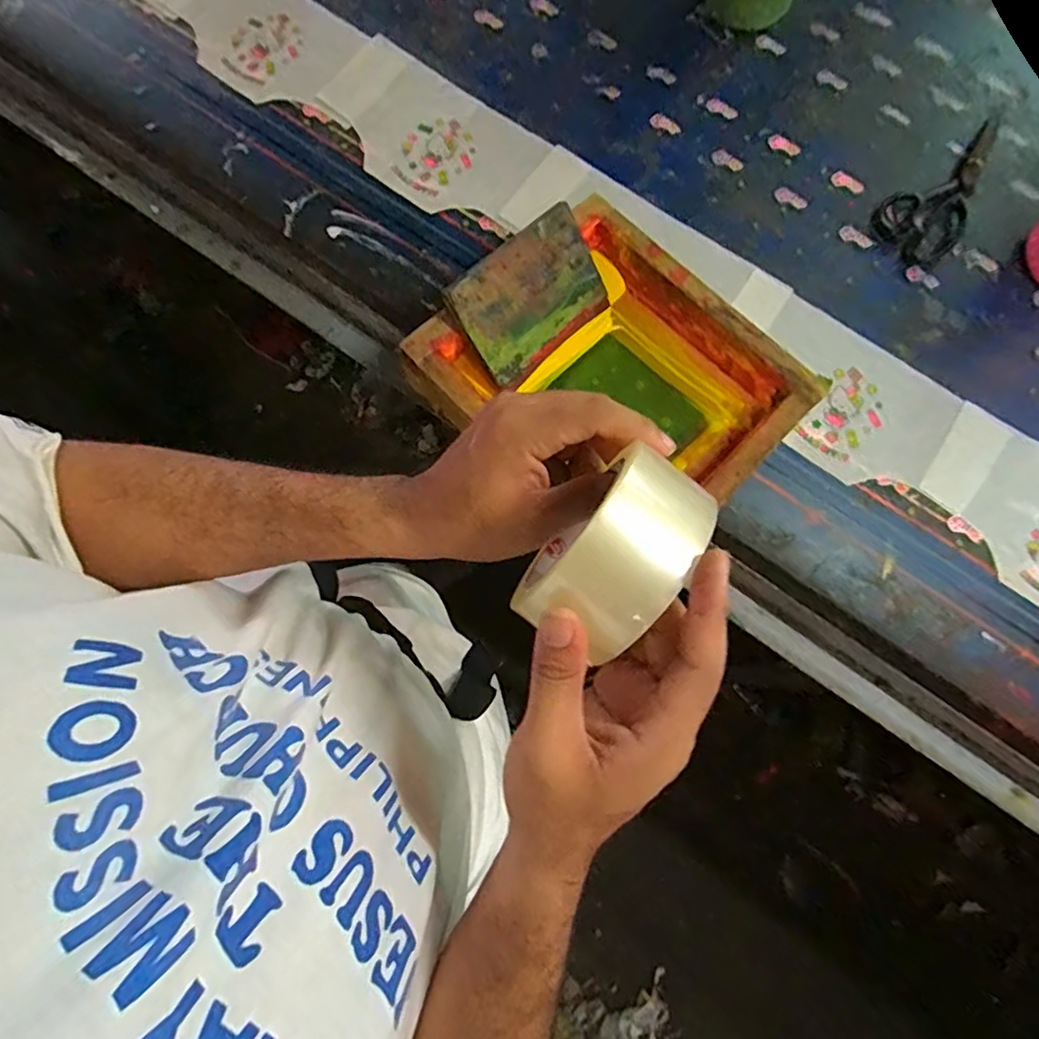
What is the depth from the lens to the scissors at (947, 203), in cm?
63.0
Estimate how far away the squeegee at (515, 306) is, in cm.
54.2
